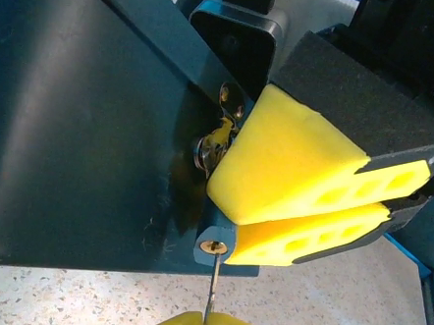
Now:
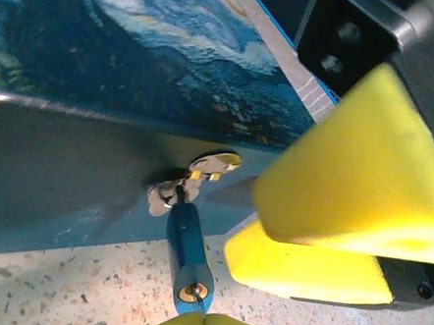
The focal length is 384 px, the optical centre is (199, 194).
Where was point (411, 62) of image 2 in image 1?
moved
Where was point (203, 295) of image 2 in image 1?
moved
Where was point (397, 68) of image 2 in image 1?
moved
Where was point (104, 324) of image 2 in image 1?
out of view
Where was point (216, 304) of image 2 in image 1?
out of view
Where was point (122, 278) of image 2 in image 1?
out of view
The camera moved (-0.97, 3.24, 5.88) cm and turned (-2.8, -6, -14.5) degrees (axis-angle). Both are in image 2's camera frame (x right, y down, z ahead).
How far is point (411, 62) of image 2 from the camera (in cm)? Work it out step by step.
Same point in image 1: it moved, so can't triangulate
Depth by eye ≈ 7.2 cm
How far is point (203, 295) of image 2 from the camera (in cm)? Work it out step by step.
Same point in image 1: it moved, so can't triangulate
Depth by eye ≈ 10.3 cm
